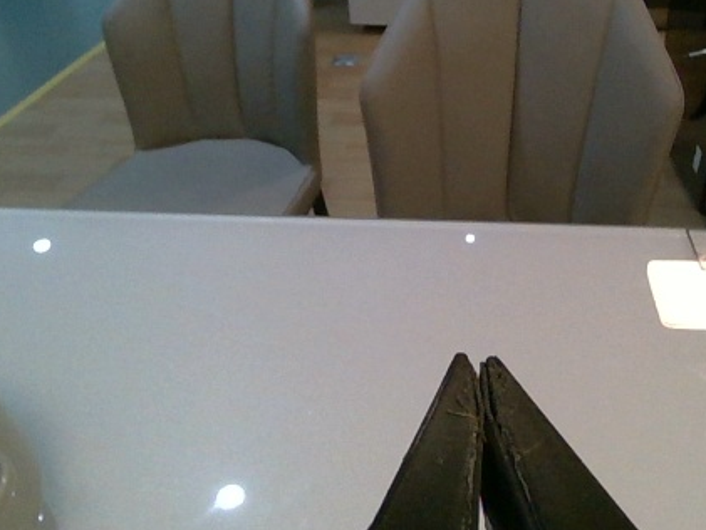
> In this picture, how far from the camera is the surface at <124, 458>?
It's roughly 55.2cm from the lens.
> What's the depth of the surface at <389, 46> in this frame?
Looks like 93.5cm.
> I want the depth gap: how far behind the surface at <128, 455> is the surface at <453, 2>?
I'd say 37.7cm.
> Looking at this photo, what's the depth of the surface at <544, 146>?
Maybe 97.3cm.
